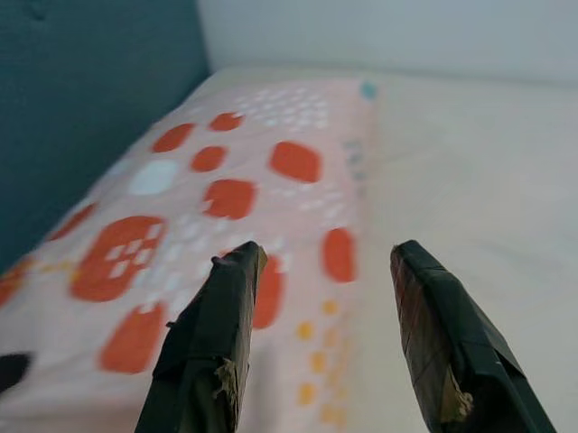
Which has the larger distance to the camera, the point at (319, 188) or the point at (222, 326)?
point at (319, 188)

Which has the larger distance to the camera, the point at (304, 188) or the point at (247, 38)?
point at (247, 38)

Which has the larger distance to the camera, the point at (126, 406) or the point at (97, 257)?
point at (97, 257)

What is the distance between the camera and the point at (171, 381) (inches)? Digits only.
2.4

If you stretched a string from the point at (247, 38) straight to the point at (97, 257), how long would it be (inches)? Digits only.
27.8

